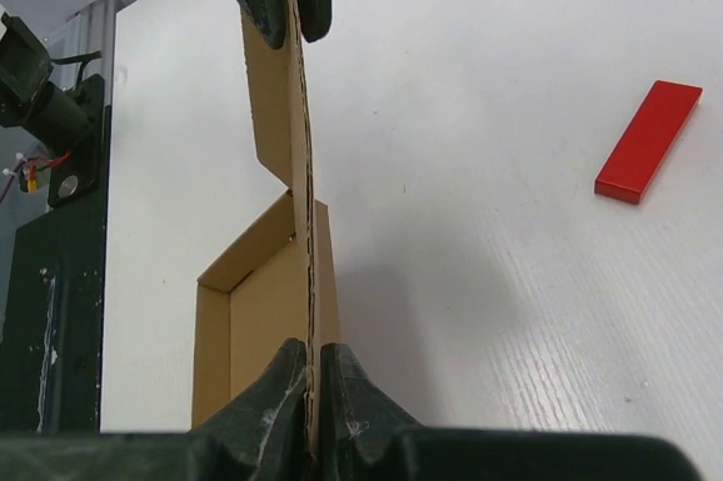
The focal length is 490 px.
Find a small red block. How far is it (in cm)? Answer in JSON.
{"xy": [648, 143], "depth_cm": 31.1}
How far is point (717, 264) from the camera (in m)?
0.28
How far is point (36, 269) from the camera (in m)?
0.53
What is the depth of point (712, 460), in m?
0.25
